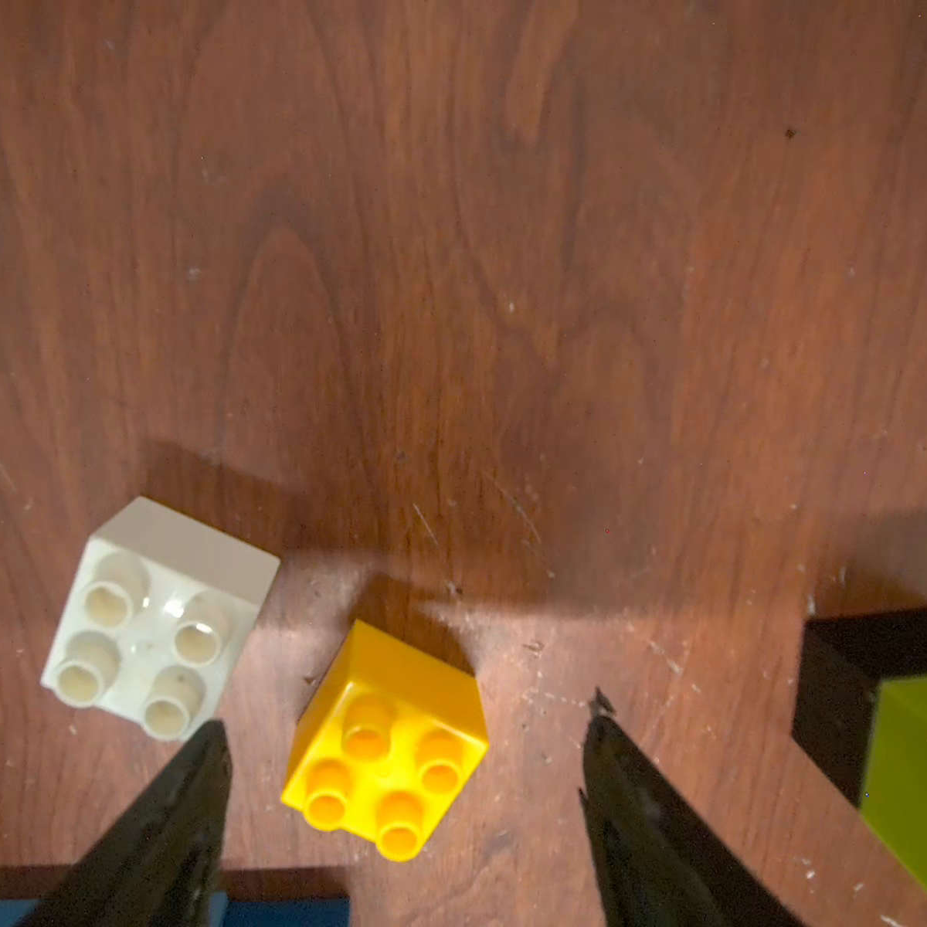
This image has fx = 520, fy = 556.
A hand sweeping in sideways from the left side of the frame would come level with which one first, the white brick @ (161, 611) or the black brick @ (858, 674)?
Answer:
the white brick
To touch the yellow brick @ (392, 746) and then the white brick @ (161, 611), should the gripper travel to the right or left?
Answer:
left
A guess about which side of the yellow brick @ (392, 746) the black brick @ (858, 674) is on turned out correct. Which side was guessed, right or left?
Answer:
right
